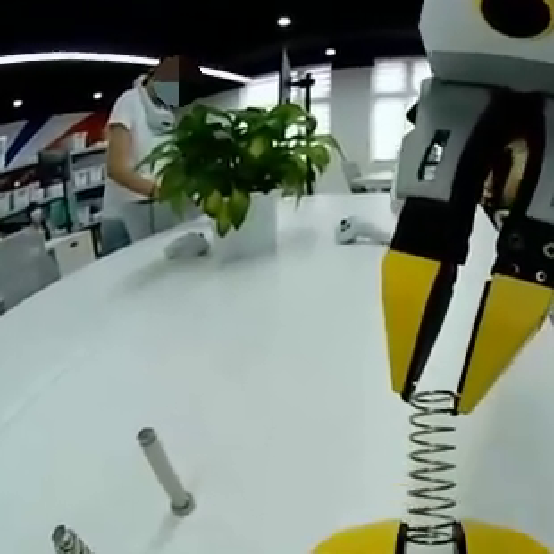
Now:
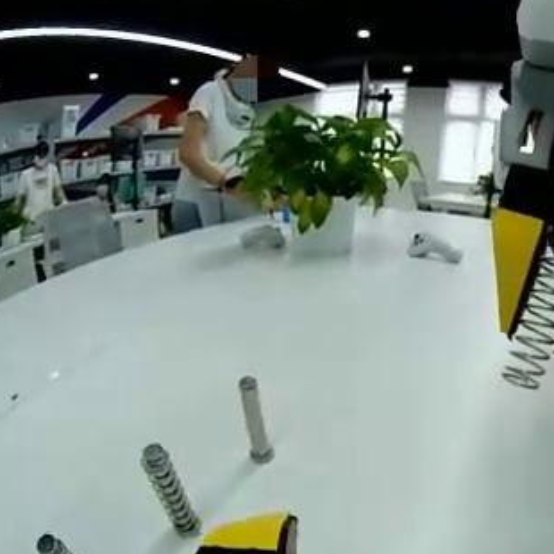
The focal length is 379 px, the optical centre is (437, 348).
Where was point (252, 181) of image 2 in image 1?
[168, 189]
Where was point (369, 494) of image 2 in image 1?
[297, 539]
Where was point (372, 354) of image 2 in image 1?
[295, 365]
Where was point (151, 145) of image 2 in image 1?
[79, 164]
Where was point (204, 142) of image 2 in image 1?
[129, 153]
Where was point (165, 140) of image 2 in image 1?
[93, 156]
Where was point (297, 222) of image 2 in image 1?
[216, 226]
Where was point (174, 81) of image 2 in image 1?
[97, 95]
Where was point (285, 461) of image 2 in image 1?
[205, 510]
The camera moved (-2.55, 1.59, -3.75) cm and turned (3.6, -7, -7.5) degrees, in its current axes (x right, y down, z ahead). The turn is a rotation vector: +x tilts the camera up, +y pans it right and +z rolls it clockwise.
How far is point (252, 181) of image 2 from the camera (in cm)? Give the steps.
Same point in image 1: (168, 189)
Lens distortion: too large to triangulate
Estimated depth: about 67.4 cm
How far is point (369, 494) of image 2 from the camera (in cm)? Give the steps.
Same point in image 1: (297, 539)
Lens distortion: too large to triangulate
Estimated depth: about 21.3 cm
